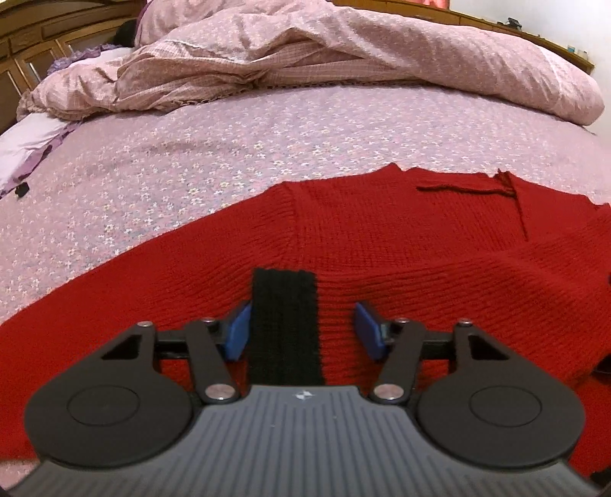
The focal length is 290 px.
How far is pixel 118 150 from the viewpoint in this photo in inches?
14.35

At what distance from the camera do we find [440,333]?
0.093 m

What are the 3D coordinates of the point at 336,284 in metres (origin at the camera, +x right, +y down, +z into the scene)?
(0.017, 0.024, 0.155)

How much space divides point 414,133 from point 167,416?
0.401 m

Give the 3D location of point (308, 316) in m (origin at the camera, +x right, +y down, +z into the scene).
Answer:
(0.002, 0.039, 0.144)

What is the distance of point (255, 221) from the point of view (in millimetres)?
210

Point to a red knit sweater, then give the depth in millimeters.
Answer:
(401, 237), 201 millimeters

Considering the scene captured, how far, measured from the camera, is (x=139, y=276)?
0.569 ft

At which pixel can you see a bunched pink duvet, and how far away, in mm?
[344, 57], 472 mm

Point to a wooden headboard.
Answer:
[23, 50]

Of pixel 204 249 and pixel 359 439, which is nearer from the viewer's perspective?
pixel 359 439

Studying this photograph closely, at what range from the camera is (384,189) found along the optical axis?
0.240 m

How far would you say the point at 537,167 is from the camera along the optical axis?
0.989 ft

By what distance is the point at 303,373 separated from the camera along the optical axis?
121mm

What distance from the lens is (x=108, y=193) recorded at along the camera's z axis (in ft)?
0.910

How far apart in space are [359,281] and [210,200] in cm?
16.4

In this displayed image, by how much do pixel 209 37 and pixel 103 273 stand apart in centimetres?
53.0

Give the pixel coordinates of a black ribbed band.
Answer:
(285, 325)

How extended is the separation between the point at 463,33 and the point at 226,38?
52.4 cm

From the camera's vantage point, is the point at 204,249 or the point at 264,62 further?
the point at 264,62

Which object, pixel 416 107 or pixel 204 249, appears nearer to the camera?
pixel 204 249

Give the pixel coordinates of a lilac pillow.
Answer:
[23, 145]

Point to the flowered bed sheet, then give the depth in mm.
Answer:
(191, 153), 328 mm
